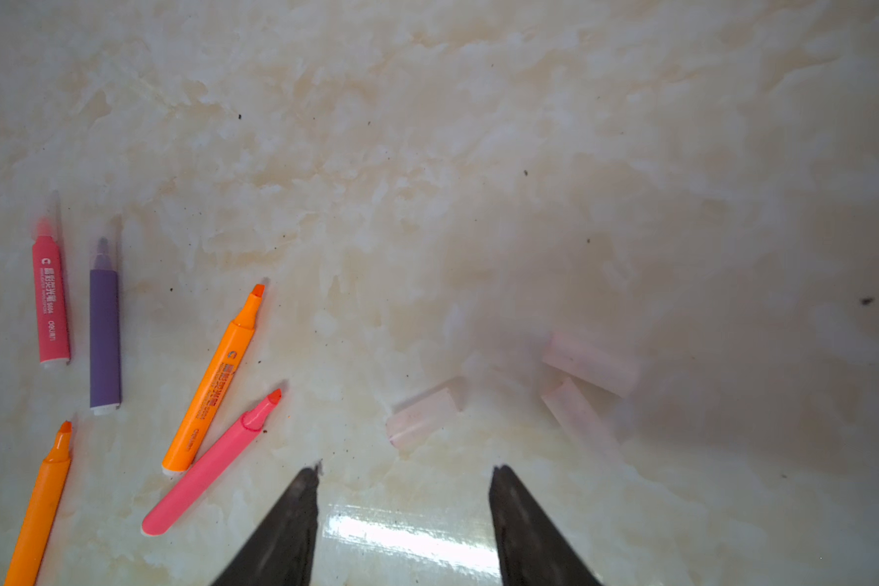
To shift the view from the pink-red pen near (x=51, y=307) toward the orange pen near (x=210, y=379), should the camera pan left or right?
=> Right
If a push sent the pink-red pen near (x=51, y=307) sliding away from the orange pen near (x=210, y=379), which direction would it head from the camera's viewpoint, right or left?
=> Left
